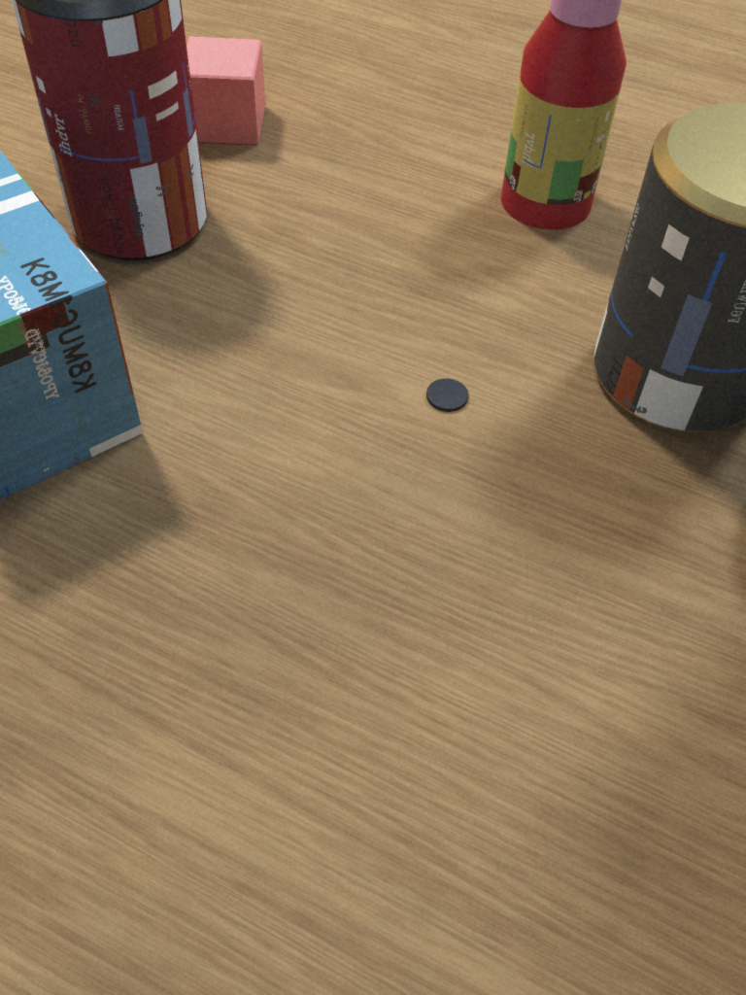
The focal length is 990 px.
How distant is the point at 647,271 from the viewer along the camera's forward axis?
1.208 ft

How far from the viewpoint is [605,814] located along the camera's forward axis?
0.315 m

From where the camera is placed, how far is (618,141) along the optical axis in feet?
1.779

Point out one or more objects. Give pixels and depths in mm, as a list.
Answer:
- coin (447,394): 420 mm

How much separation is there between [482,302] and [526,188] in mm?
67

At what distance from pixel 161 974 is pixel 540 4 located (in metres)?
0.596

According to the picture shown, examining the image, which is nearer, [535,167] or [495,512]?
[495,512]

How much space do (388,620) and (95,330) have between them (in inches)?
5.79

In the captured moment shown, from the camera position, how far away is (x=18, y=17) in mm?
388

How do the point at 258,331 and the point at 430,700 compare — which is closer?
the point at 430,700

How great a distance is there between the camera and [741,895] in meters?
0.301

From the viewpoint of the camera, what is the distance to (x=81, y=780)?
316 millimetres

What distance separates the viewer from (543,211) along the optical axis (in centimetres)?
48.6

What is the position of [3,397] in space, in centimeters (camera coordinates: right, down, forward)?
(-13.0, -3.5, 34.9)

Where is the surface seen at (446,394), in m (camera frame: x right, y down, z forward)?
(0.031, -0.044, 0.421)

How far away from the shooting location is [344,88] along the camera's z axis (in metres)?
0.566

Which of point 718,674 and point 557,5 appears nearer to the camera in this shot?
point 718,674

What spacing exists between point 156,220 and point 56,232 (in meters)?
0.102
